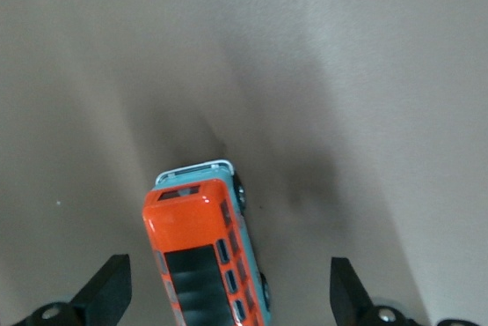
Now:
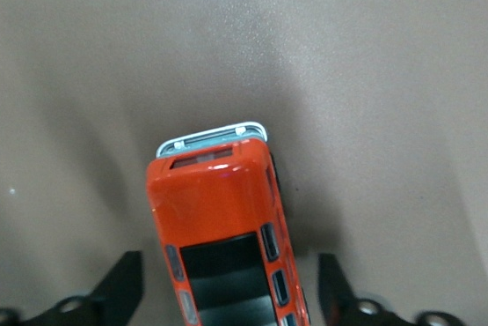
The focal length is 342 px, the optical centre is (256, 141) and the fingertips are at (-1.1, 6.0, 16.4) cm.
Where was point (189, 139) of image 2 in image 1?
[179, 171]
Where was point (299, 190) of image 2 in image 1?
[262, 208]
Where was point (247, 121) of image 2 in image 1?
[221, 159]
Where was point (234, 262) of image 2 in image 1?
[199, 263]
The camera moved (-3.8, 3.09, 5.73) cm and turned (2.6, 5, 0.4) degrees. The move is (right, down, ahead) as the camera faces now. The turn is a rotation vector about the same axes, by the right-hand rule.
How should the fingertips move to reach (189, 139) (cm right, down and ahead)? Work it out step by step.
Same point in image 1: (179, 171)
Lens distortion: small
Without the rotation = (179, 171) rotated by (-2.6, -5, -0.4) degrees = (147, 188)
Disparity in y = 188 - 139 = 49 px
Pixels from centre = 188 - 141 = 47 px
Depth = (focal length × move down - pixels from centre × move ahead) / disparity = (342 × 3.09 - 47 × 5.73) / 49 = (1056.78 - 269.31) / 49 = 787.47 / 49 = 16.1 cm
Right of the camera = (x - centre x) × depth / focal length = (189 - 256) × 16.1 / 342 = -3.2 cm
Down from the camera = (y - centre y) × depth / focal length = (139 - 141) × 16.1 / 342 = -0.1 cm
From the fingertips = (right, down, depth) - fingertips = (-3.2, -0.1, 16.1) - (-1.1, 6.0, 16.4) = (-2.1, -6.1, -0.3) cm
Is that point where the fingertips would close? no
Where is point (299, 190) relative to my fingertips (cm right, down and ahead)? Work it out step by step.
Same point in image 1: (262, 208)
Lens distortion: small
Without the rotation = (262, 208) rotated by (-2.6, -5, -0.4) degrees = (233, 225)
Disparity in x = 233 - 299 = -66 px
Pixels from centre = 233 - 256 = -23 px
Depth = (focal length × move right - pixels from centre × move ahead) / disparity = (342 × (-3.8) - (-23) × 5.73) / (-66) = (-1299.6 - (-131.79)) / (-66) = -1167.81 / (-66) = 17.7 cm
Right of the camera = (x - centre x) × depth / focal length = (299 - 256) × 17.7 / 342 = 2.2 cm
Down from the camera = (y - centre y) × depth / focal length = (190 - 141) × 17.7 / 342 = 2.5 cm
From the fingertips = (right, down, depth) - fingertips = (2.2, 2.5, 17.7) - (-1.1, 6.0, 16.4) = (3.3, -3.5, 1.3) cm
Is that point where the fingertips would close? no
